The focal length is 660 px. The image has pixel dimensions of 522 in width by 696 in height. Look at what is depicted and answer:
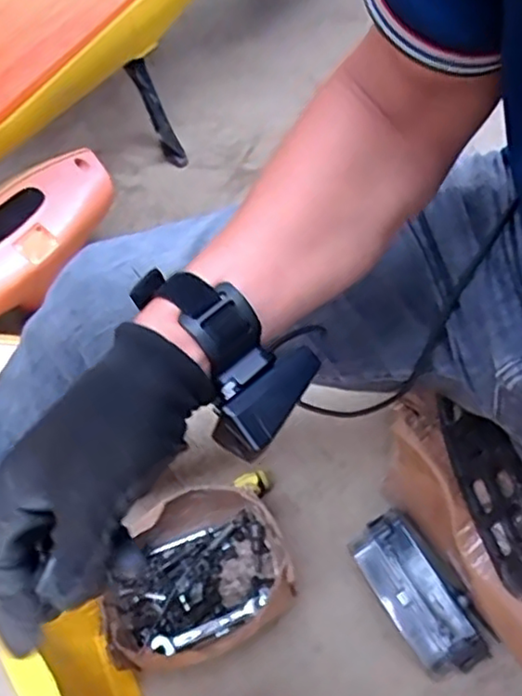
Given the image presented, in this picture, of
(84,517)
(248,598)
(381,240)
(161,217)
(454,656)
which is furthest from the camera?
(161,217)

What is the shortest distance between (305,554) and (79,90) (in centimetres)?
73.4

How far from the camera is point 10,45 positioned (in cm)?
89.7

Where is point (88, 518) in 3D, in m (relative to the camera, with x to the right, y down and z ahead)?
(-0.080, 0.079, 0.301)

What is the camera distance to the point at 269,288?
360mm

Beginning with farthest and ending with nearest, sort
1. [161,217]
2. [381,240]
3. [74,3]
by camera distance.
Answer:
[161,217]
[74,3]
[381,240]

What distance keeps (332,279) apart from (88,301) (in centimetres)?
21.8

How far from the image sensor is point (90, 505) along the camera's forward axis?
30.1cm

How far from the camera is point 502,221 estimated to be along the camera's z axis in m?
0.453

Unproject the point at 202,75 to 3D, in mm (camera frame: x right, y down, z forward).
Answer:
(-109, -503, 1250)

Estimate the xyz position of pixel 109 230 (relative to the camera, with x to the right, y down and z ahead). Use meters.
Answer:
(-0.239, -0.183, 1.048)

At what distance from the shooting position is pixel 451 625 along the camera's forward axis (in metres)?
0.693

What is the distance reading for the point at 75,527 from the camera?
0.991 feet

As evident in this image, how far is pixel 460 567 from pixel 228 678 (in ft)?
0.968

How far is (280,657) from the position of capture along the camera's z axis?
732 millimetres

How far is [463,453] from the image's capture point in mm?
657

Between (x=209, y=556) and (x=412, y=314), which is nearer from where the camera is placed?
(x=412, y=314)

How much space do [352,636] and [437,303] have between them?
440 millimetres

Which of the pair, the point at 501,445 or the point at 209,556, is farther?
the point at 209,556

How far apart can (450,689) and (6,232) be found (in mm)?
778

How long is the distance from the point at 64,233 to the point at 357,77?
0.615 metres

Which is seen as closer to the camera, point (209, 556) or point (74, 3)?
point (209, 556)

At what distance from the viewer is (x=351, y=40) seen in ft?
4.358
